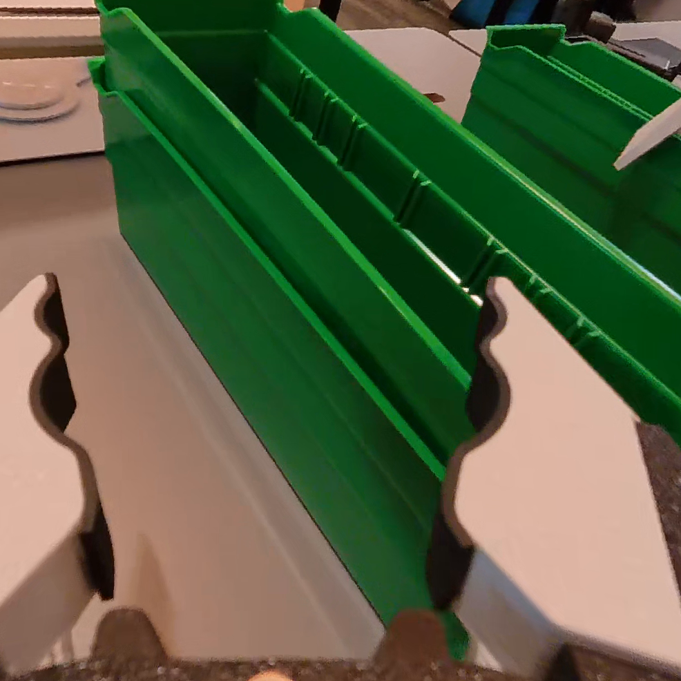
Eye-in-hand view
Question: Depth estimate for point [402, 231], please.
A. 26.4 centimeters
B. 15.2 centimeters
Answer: A

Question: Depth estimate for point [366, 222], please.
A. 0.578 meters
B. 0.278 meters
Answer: B

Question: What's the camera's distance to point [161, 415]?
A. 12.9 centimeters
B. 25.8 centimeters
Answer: B

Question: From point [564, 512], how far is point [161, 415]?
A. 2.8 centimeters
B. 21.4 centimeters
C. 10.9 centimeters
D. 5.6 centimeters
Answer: B

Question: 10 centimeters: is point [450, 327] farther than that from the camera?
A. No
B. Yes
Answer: B

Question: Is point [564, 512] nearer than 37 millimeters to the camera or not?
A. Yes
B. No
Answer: B

